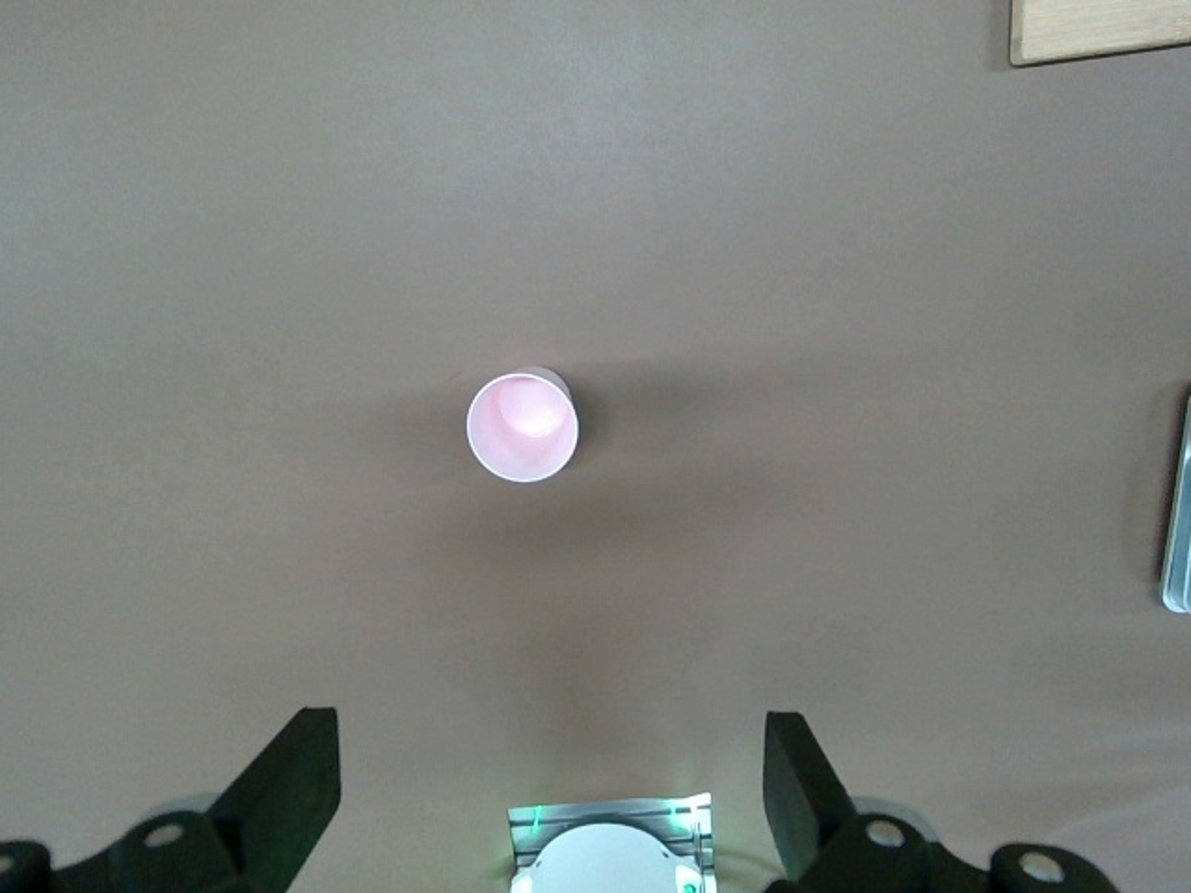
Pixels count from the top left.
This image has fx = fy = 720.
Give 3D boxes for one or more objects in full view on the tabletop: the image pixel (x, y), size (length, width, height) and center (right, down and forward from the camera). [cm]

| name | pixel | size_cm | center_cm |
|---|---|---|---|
| white cup | [523, 425] | [7.1, 6.9, 6.3] | [-5.3, -1.7, 54.3] |

